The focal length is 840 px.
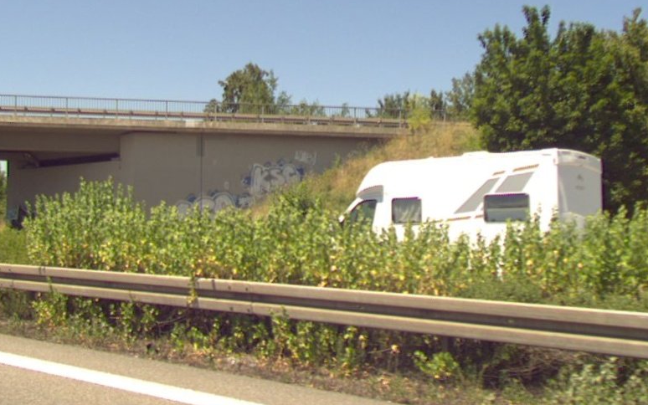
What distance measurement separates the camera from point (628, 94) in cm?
4067

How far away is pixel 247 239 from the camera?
8.08 meters

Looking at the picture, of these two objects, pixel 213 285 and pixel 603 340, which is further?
pixel 213 285

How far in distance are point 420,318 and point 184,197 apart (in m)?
36.8

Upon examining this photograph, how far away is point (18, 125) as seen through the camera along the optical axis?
1575 inches

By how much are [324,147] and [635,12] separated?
1633 centimetres

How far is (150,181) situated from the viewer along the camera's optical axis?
4229cm

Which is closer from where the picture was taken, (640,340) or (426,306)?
(640,340)

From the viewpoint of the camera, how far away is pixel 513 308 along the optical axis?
6.26 meters

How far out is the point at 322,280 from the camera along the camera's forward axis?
7.62 metres

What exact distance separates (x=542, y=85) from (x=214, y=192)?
17027mm

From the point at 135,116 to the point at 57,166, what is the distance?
8986mm

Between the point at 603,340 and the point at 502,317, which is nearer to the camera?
the point at 603,340

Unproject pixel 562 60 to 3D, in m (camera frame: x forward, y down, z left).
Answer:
(38.28, -6.17, -10.51)

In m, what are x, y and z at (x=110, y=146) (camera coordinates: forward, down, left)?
(42.83, -2.87, 11.17)

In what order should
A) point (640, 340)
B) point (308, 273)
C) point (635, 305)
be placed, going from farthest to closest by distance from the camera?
point (308, 273), point (635, 305), point (640, 340)

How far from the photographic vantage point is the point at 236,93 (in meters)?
61.9

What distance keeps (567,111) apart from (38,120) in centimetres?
2457

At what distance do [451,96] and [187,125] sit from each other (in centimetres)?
2675

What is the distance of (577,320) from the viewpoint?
601cm

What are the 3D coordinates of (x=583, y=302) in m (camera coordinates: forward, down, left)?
(6.88, 0.78, -2.05)

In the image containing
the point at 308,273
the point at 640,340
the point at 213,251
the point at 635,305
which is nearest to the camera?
the point at 640,340

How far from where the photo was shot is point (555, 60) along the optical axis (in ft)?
124
